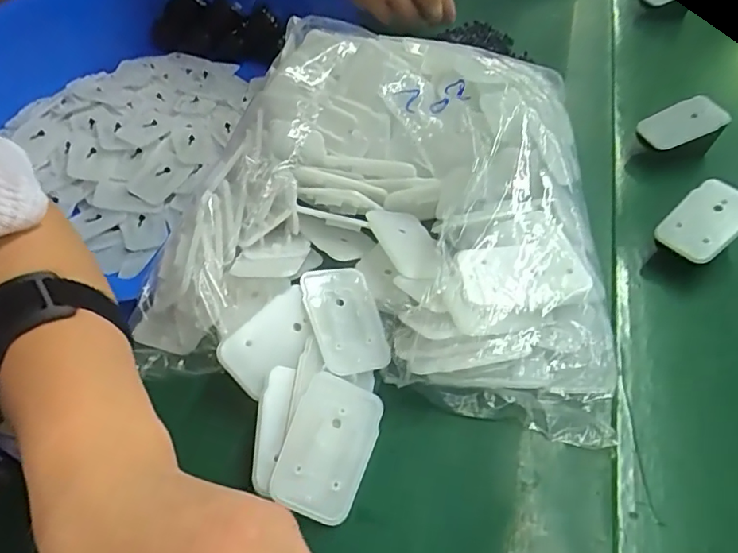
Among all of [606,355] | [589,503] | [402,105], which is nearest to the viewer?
[589,503]

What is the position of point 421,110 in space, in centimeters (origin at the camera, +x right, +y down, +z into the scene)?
(3.7, -11.8, 37.7)

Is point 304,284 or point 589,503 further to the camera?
point 304,284

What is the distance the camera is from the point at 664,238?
36.2 centimetres

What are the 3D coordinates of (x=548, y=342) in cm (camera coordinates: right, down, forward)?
(9.9, 3.7, 29.4)

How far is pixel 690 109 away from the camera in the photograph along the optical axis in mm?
427

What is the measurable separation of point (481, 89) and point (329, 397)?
24.3cm

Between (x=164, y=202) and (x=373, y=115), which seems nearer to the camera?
(x=373, y=115)

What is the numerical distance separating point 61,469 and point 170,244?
186 millimetres

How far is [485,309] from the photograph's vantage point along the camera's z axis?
0.976 feet

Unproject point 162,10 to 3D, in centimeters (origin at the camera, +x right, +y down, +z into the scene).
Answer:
(-31.1, -40.1, 80.8)

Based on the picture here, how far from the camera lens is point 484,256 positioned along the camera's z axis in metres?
0.314

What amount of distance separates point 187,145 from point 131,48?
39.3 cm

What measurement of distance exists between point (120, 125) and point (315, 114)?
35.6 cm

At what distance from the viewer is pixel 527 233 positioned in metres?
0.327

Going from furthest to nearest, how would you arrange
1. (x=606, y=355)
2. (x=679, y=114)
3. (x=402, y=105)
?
(x=679, y=114), (x=402, y=105), (x=606, y=355)

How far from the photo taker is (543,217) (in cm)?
33.4

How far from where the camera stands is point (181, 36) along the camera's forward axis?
0.823 metres

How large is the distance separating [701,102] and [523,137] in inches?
7.44

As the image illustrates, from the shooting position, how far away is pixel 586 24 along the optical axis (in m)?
0.591

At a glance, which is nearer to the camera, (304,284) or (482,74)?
(304,284)

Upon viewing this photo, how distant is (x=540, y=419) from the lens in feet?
0.964

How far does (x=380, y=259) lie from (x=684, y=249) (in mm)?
205
